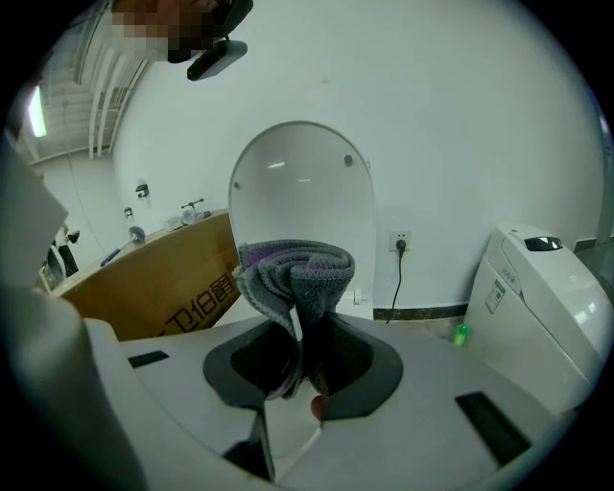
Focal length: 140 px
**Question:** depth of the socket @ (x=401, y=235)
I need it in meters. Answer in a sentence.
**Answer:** The z-distance from the camera to the socket @ (x=401, y=235) is 0.475 meters.

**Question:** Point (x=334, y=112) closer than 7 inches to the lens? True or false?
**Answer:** false

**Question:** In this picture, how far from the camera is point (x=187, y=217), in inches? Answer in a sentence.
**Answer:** The z-distance from the camera to point (x=187, y=217) is 19.8 inches.

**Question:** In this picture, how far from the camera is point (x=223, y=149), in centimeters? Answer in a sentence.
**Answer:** Relative to the camera, point (x=223, y=149) sits at a depth of 54.0 centimeters.

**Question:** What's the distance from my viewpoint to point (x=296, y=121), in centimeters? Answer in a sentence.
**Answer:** Point (x=296, y=121) lies at roughly 25.0 centimeters from the camera.

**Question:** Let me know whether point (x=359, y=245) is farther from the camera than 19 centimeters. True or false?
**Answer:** true

